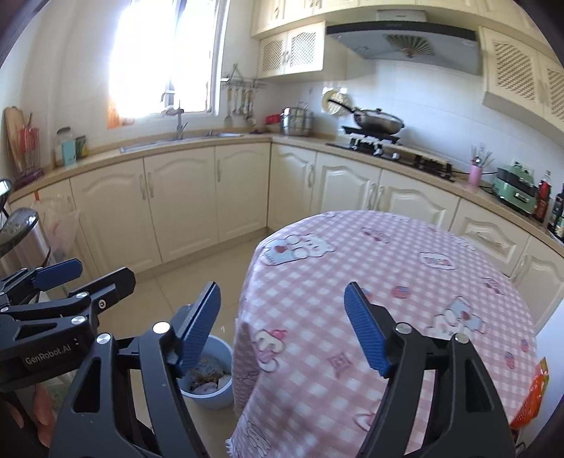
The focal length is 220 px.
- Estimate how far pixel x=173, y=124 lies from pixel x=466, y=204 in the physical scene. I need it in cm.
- 192.9 cm.
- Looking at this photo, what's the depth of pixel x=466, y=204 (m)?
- 0.673 m.
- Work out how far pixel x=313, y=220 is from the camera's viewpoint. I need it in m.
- 0.475 m.
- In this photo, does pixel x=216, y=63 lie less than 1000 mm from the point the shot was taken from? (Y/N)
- N.
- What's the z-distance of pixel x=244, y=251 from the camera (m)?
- 1.591 m.
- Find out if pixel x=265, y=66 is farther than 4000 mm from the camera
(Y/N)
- N.
